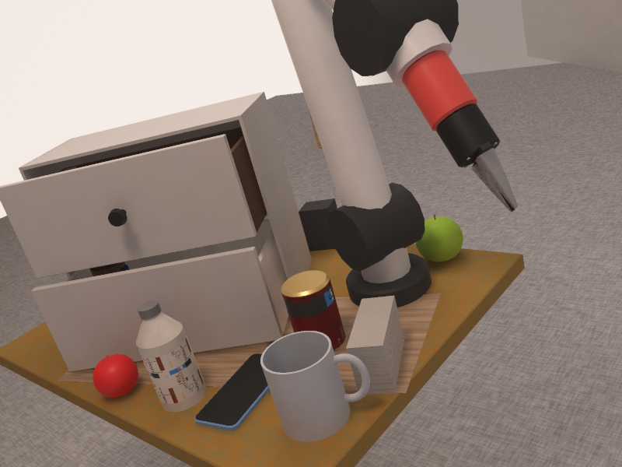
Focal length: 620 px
Find out if the spot at pixel (x=318, y=233) is farther than 0.59 m from the camera
A) Yes
B) No

A)

how about the spot at pixel (x=561, y=386), is it farther than 3 m from the camera
A) No
B) Yes

A)

Judge whether the block at (x=377, y=343) lies more than 2 m away from the camera.
A) No
B) Yes

A)

Which has the larger depth value, the bottle at (x=169, y=359) or the box at (x=317, y=223)?
A) the box
B) the bottle

A)

The spot at pixel (x=507, y=114) — depth?
A) 4.039 m
B) 2.255 m

A)

Please tell me whether the spot at pixel (x=45, y=345) or the spot at pixel (x=333, y=303) is farther from the camera.
A) the spot at pixel (x=333, y=303)
B) the spot at pixel (x=45, y=345)

B)

Is the can at (x=313, y=305) more in the foreground than the spot at pixel (x=565, y=29)?
A) Yes
B) No

A)

